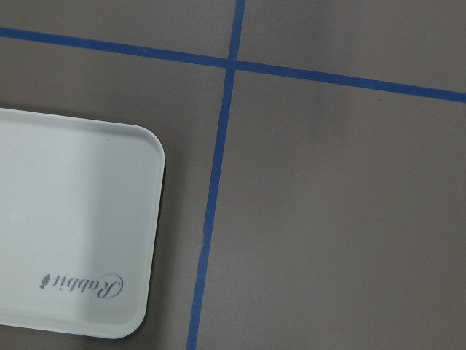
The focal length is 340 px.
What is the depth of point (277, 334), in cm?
36.7
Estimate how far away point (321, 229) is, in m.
0.37
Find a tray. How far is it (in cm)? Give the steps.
Location: (81, 179)
Opposite edges: (57, 331), (84, 119)
Span in the image = sqrt((84 - 57)**2 + (331 - 119)**2) = 214 px
Physical span ~ 22.8 cm
Depth = focal length * physical span / span in the image = 340 * 22.8 / 214 = 36.2 cm
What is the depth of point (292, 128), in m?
0.36
